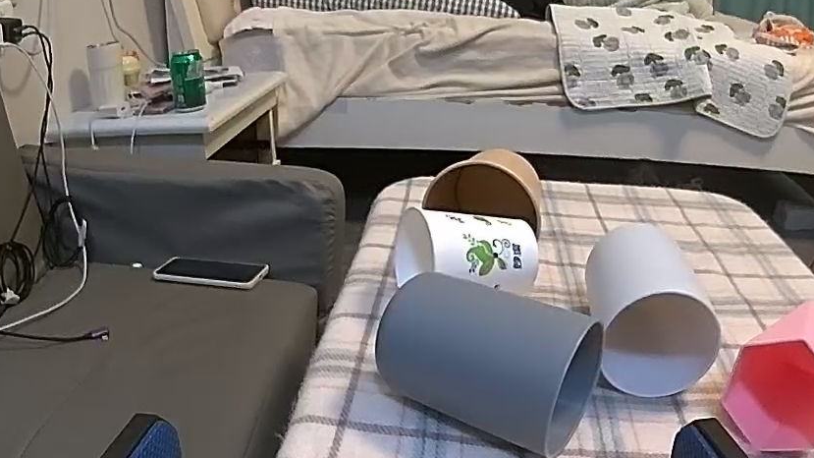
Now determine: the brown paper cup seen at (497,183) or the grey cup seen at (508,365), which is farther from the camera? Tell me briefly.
I'd go with the brown paper cup.
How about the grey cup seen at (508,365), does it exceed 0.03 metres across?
yes
